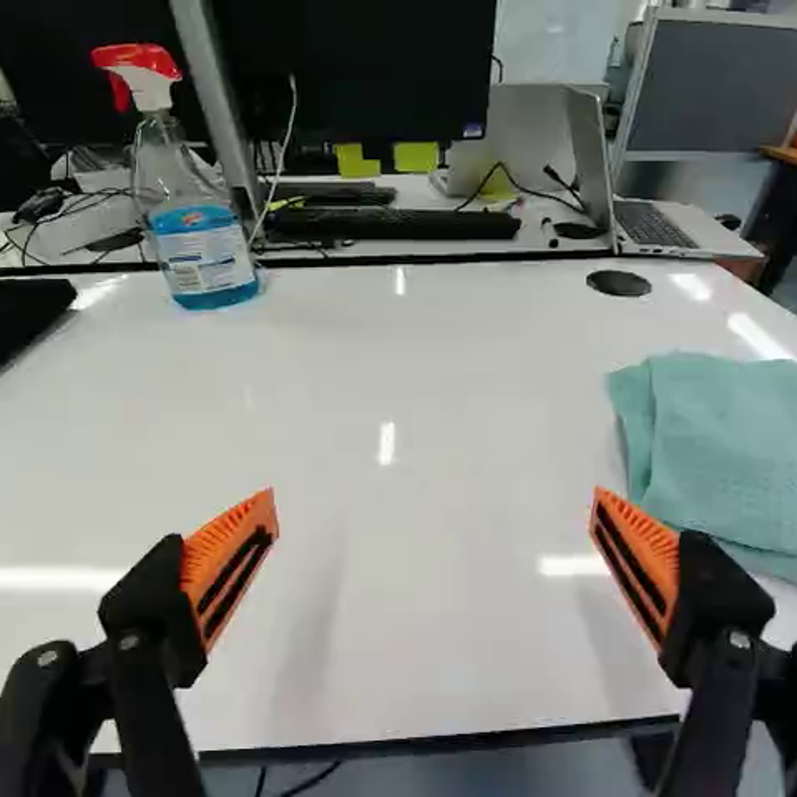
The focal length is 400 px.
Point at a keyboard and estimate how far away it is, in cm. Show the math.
Pixel: (289, 223)
Endpoints: (266, 224), (520, 224)
Size in the image = 520 - 266 = 254 px
True size ~ 44.2 cm
Distance = focal length * true size / size in the image = 400 * 44.2 / 254 = 69.6 cm
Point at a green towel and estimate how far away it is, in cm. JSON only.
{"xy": [739, 457], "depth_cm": 29.6}
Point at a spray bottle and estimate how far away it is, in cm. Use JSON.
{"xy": [190, 216], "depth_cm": 45.5}
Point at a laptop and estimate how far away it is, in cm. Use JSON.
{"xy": [651, 228], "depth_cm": 71.1}
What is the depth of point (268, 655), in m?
0.204
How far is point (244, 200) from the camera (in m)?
0.642
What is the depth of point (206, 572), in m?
0.127
